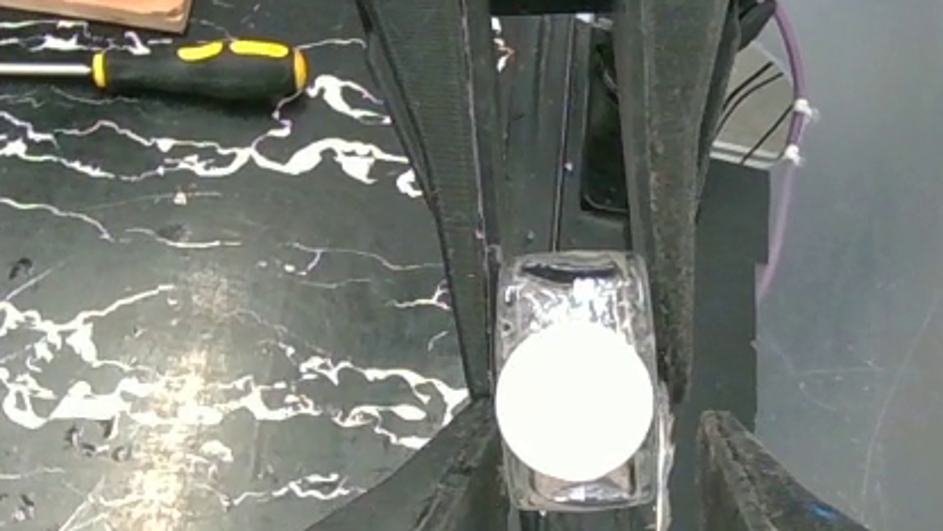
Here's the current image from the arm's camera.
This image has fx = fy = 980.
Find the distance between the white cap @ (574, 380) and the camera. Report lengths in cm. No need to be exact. 10
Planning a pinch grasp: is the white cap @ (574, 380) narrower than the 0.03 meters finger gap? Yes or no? yes
